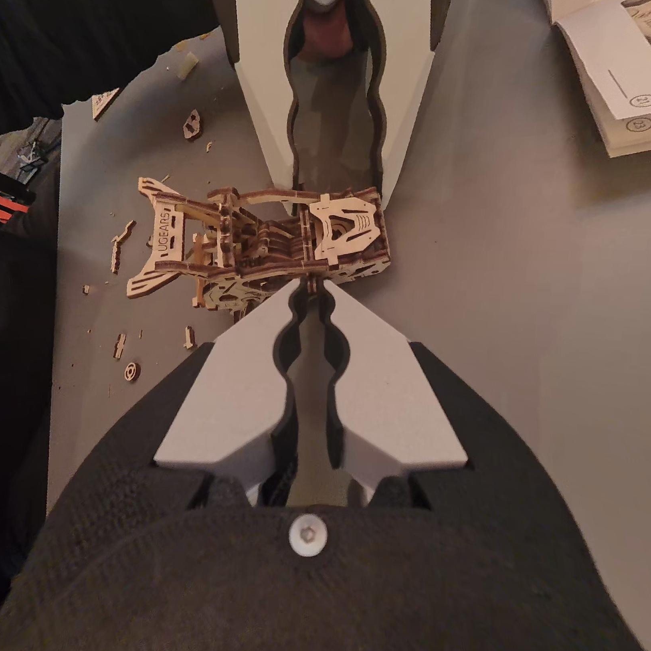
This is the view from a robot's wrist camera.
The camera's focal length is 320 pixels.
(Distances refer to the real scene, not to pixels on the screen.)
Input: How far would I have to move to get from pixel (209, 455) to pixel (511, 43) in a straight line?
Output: Around 216 mm.
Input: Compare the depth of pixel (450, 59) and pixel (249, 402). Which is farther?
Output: Pixel (450, 59).
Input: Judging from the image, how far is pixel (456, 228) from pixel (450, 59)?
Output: Around 99 mm.
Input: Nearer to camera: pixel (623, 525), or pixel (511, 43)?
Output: Pixel (623, 525).
